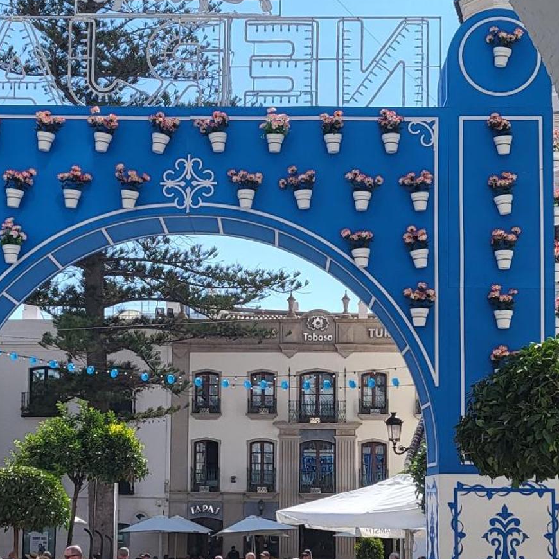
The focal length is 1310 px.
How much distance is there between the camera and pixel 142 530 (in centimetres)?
3655

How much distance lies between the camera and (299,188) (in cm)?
1284

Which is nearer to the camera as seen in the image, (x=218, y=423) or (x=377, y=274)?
(x=377, y=274)

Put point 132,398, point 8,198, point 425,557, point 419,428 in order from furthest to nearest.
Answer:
point 132,398 > point 419,428 > point 425,557 > point 8,198

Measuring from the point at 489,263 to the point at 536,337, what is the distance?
0.85 meters

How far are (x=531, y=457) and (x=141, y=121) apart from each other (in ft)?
17.4

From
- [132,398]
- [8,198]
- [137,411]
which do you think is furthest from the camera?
[137,411]

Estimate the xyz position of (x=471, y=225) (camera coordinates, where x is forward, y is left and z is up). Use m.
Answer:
(12.93, -1.86, 0.52)

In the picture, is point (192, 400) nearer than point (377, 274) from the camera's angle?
No

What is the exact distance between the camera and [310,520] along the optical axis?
55.2ft

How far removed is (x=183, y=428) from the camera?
152 ft

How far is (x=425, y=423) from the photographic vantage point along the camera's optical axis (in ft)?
42.9

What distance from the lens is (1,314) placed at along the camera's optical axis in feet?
41.7

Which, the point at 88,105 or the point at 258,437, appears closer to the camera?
the point at 88,105

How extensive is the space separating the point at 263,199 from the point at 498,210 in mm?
2282

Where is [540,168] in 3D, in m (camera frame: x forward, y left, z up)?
(13.01, -2.54, 1.08)

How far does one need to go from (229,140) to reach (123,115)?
3.48 ft

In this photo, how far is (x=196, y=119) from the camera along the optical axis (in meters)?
12.9

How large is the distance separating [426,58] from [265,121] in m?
1.91

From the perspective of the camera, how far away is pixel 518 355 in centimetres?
1054

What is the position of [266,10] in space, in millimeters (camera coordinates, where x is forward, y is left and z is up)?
(13685, 140, 2752)

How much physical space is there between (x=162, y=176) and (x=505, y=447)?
4.61 metres

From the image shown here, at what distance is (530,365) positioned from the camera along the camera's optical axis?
1023 centimetres
